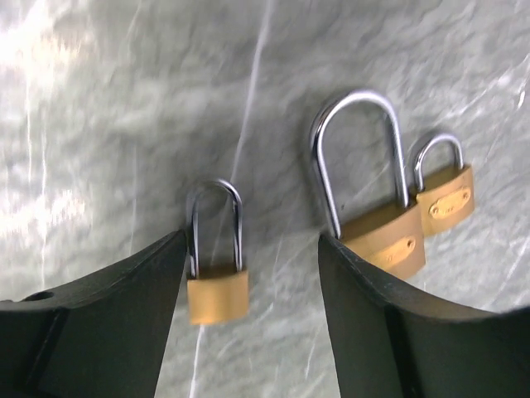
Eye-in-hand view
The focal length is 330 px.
If the steel shackle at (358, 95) were nudged toward the picture's centre line, which way would it travel, right or left? Format: JSON
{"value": "left"}
If I slice the image with a vertical cut through the gripper, which piece, left or right, would not contain the steel shackle? Format: JSON
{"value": "left"}
If you stood behind the camera looking the way it points, which hand would be on the side of the brass padlock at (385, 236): right or left? Format: JSON
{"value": "right"}
Suppose you stand behind the camera facing the same way. Which shoulder, left or right, is the brass padlock farther from? Format: JSON
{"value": "left"}
